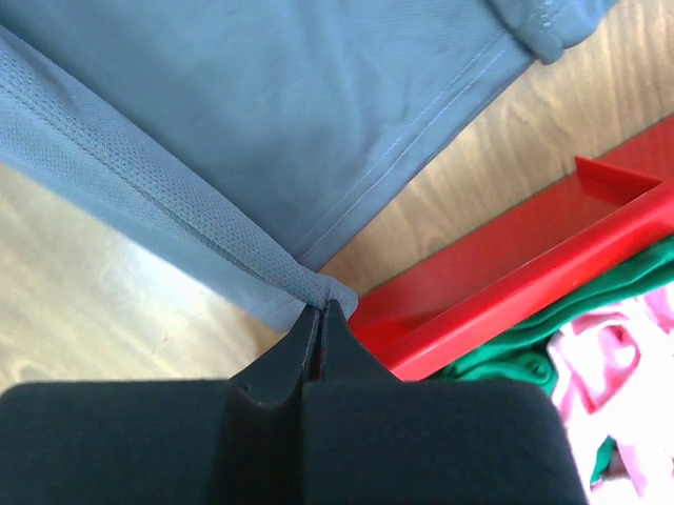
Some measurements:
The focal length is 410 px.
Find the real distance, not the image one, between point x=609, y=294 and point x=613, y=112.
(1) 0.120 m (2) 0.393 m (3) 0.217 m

(1)

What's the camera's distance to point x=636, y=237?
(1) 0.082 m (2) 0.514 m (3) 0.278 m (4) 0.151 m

(4)

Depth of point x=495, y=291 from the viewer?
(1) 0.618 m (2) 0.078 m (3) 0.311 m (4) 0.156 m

(4)

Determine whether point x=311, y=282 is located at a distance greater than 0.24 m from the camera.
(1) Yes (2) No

(2)

